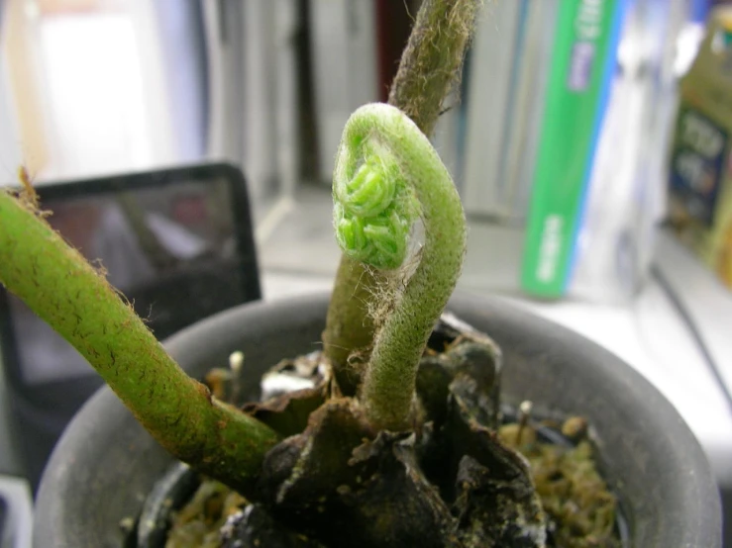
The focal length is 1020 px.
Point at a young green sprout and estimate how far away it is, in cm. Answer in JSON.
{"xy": [380, 240], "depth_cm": 13.6}
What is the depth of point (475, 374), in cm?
18.7
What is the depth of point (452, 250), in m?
0.139
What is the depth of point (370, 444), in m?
0.169
